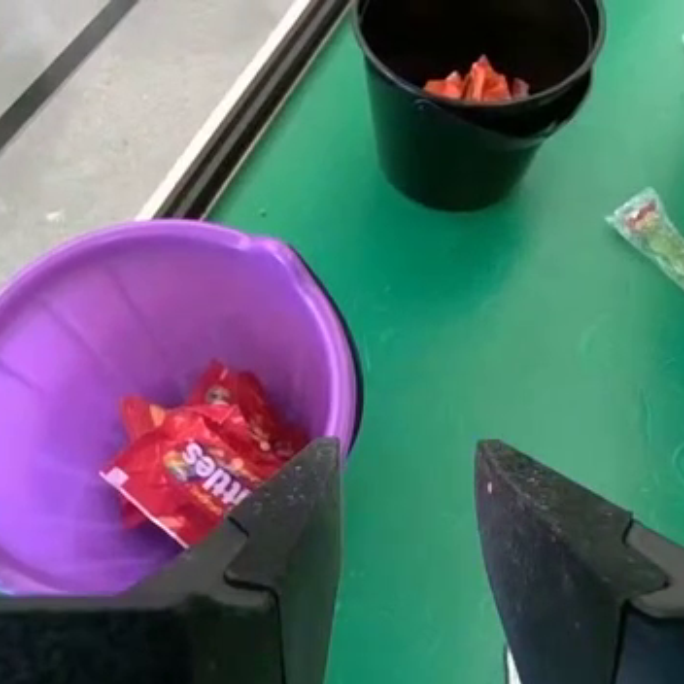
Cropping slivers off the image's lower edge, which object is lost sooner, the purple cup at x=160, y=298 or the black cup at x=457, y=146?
the purple cup
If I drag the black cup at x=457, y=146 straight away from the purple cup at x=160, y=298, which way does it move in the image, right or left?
right
